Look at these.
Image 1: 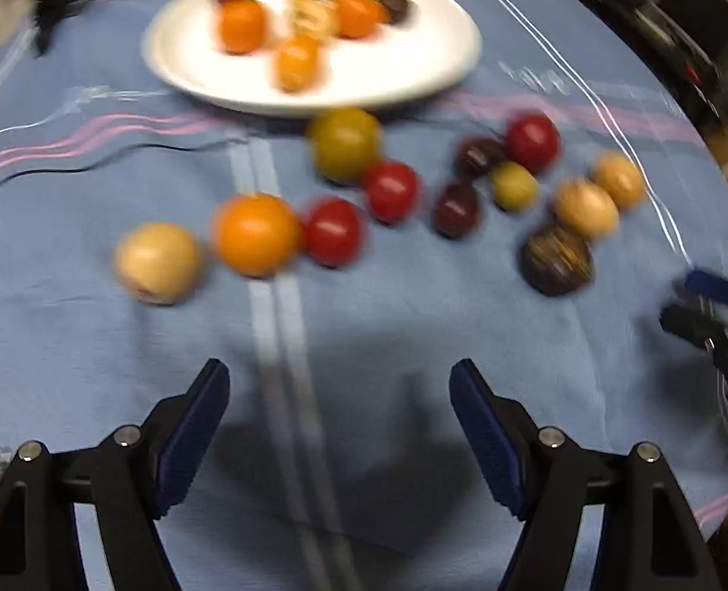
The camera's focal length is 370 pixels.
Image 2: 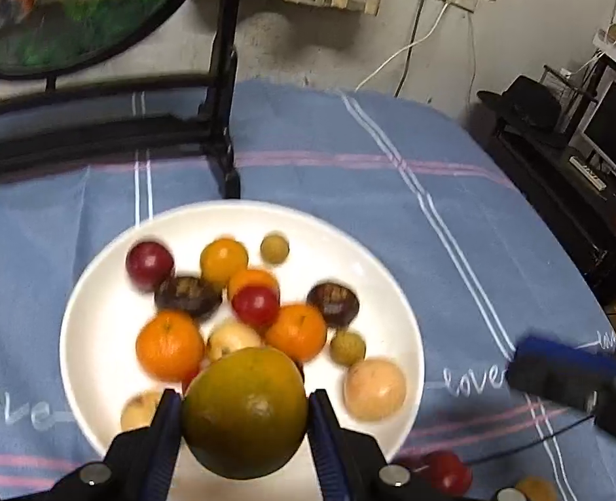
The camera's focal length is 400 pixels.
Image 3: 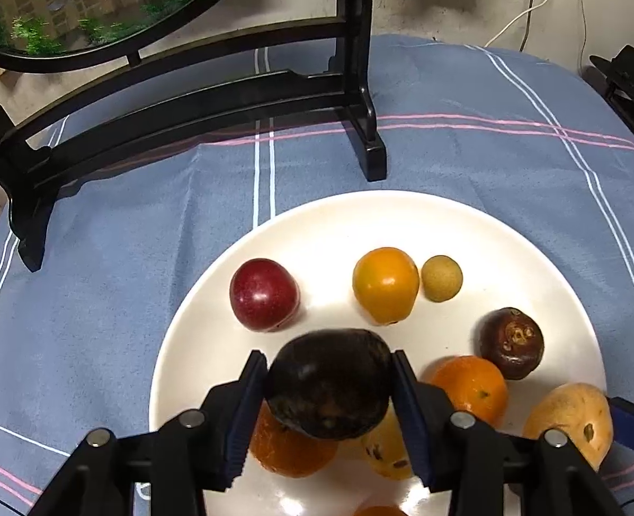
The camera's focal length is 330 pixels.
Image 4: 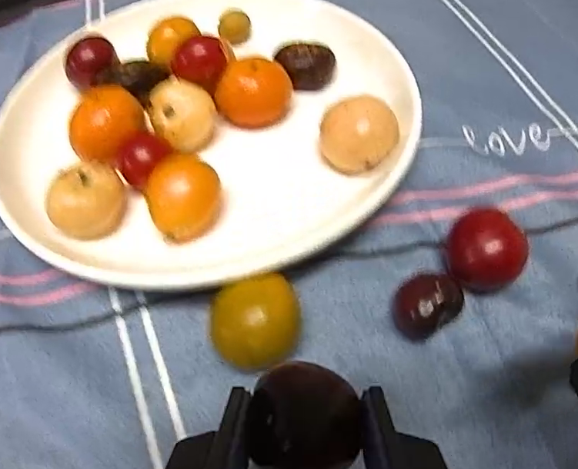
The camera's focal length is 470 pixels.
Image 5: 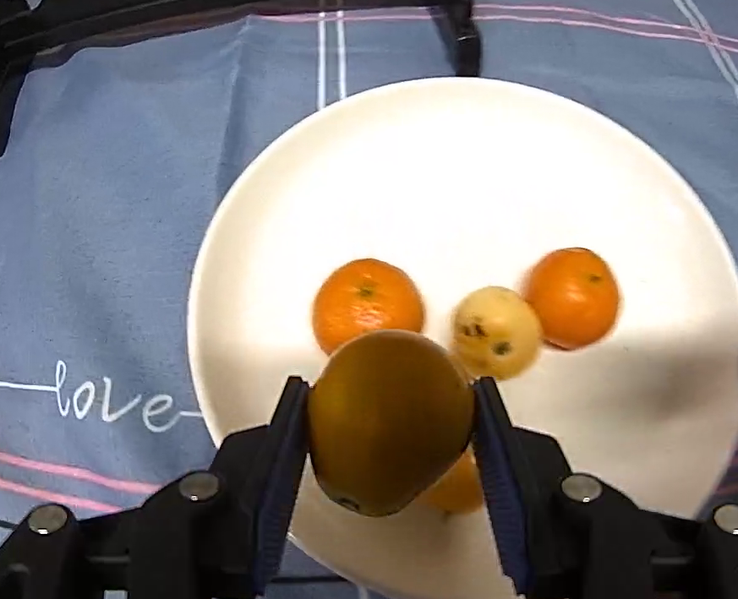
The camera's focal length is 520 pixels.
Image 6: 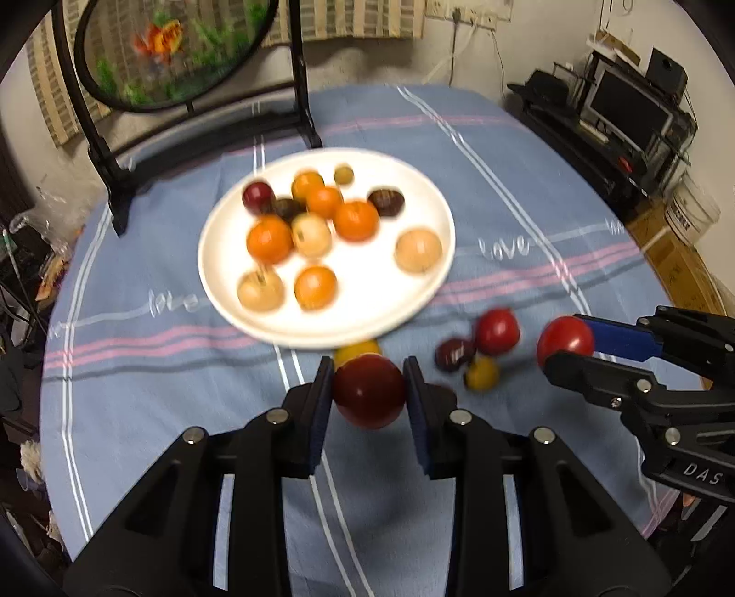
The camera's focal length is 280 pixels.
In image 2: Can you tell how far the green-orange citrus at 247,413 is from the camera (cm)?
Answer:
10.0
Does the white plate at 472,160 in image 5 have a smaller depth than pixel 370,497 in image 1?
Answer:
No.
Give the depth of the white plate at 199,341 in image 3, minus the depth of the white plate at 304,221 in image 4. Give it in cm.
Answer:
-6.9
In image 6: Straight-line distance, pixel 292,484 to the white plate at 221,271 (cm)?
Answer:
20.0
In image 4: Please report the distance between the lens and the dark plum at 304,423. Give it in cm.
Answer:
10.5
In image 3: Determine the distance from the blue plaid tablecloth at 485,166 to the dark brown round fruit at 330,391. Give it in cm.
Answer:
23.5
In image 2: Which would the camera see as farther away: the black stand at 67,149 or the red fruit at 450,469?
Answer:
black stand
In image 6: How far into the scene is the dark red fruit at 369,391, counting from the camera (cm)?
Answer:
10.4
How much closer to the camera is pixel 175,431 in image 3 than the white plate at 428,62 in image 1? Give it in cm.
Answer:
16.2
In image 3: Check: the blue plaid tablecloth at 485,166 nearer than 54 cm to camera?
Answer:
Yes.
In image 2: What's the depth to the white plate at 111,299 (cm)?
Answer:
26.7
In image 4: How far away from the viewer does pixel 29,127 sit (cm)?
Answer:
26.2
